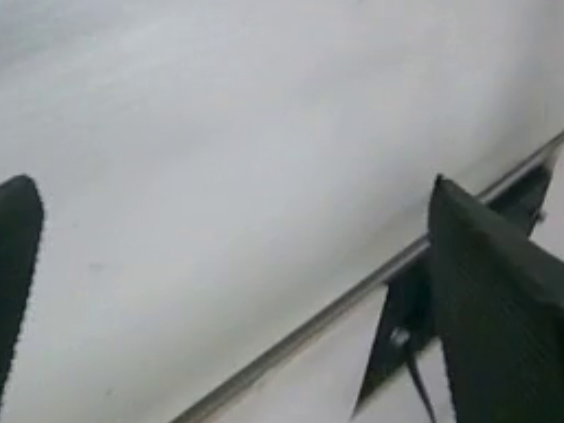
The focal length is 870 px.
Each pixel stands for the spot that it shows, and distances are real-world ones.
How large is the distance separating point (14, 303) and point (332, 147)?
0.276m

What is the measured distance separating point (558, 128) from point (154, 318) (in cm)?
38.4

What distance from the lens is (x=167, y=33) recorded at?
273 millimetres

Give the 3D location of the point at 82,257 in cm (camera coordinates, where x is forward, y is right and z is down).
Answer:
(30.3, -6.9, 1.5)

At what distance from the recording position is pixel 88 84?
0.260 m

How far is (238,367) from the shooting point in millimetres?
439

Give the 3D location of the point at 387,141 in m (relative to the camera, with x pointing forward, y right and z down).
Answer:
(0.431, 0.052, -0.036)

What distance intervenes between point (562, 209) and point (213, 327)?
424 mm

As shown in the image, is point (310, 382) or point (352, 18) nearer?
point (352, 18)

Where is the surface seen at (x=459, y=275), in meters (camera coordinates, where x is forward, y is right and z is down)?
(0.112, 0.023, 0.008)

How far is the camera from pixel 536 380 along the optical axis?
0.084 m

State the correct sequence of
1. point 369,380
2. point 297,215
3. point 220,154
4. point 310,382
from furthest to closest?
point 369,380 > point 310,382 > point 297,215 > point 220,154

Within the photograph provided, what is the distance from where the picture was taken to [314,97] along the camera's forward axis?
14.18 inches

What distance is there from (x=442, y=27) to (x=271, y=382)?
201mm

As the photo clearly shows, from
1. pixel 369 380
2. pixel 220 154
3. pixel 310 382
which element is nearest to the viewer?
pixel 220 154

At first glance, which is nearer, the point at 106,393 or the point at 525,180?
the point at 106,393

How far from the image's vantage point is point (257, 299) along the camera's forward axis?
1.369 feet

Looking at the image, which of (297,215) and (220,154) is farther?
(297,215)

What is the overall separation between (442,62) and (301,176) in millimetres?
103

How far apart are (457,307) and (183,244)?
0.781ft

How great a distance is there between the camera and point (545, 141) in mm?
624

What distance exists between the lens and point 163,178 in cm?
31.2

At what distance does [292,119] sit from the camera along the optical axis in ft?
1.169
